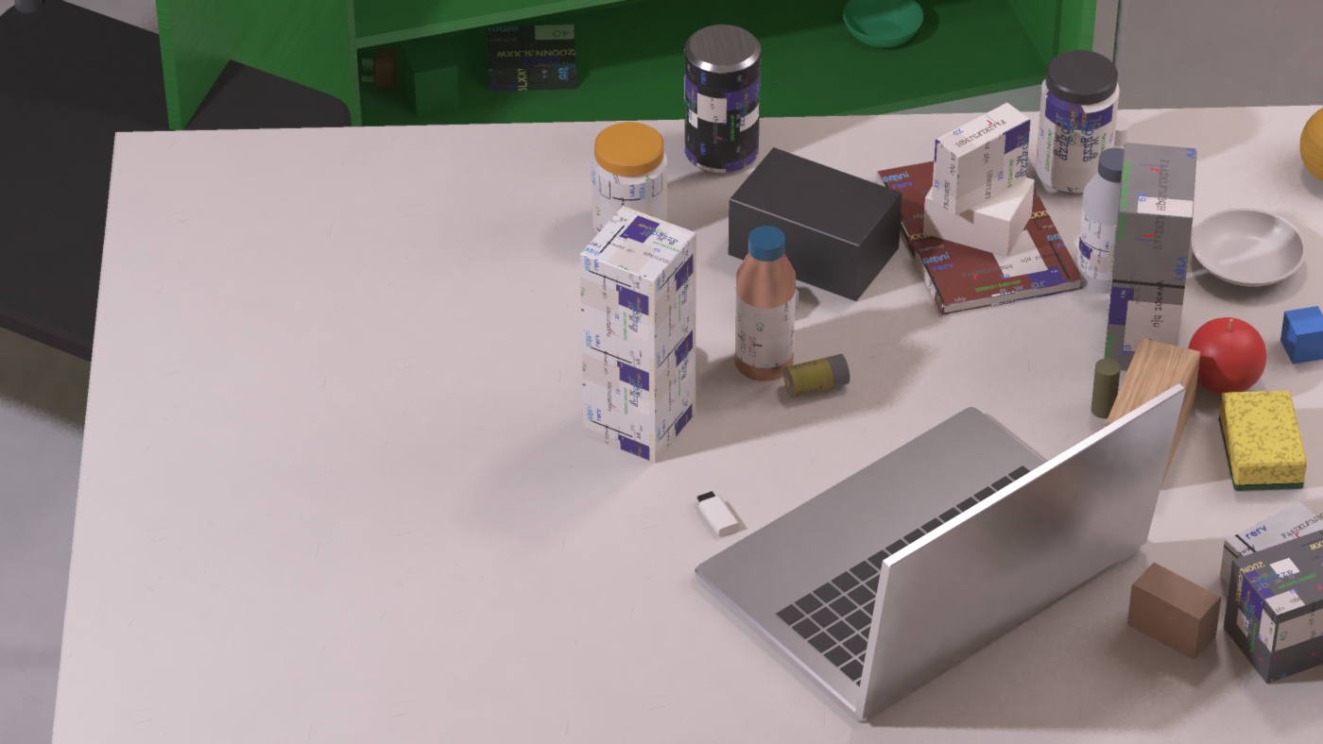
depth to the plug @ (x=717, y=514): 322 centimeters.
dist the surface at (x=630, y=669) to the plug @ (x=717, y=514): 18 centimeters.
deeper of the surface at (x=776, y=106) and the surface at (x=740, y=189): The surface at (x=776, y=106).
depth to the box @ (x=981, y=159): 340 centimeters.
distance camera to the block @ (x=1303, y=334): 334 centimeters.
3D distance between the surface at (x=629, y=156) and the box @ (x=981, y=159): 30 centimeters.
